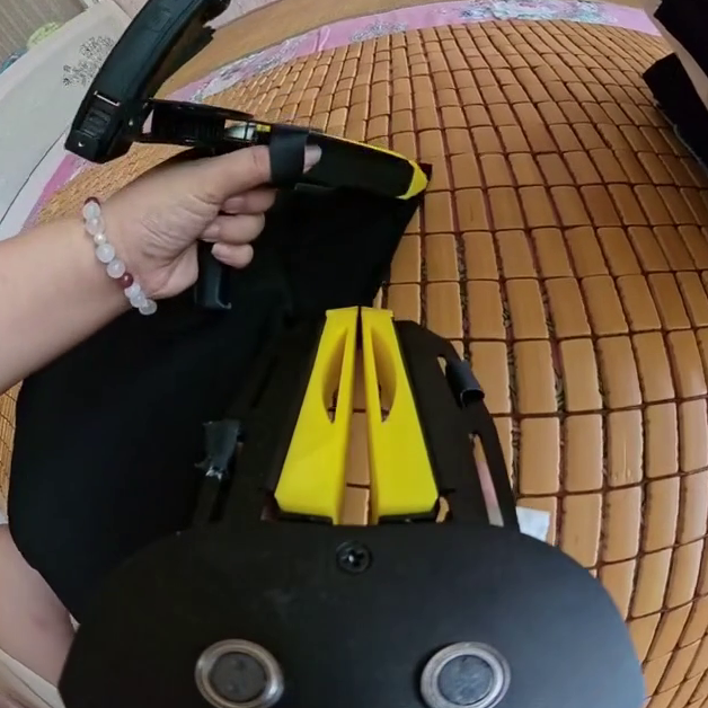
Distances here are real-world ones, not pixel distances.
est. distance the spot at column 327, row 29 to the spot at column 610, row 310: 660 millimeters
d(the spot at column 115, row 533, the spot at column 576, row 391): 322 millimeters
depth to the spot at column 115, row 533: 186 millimeters
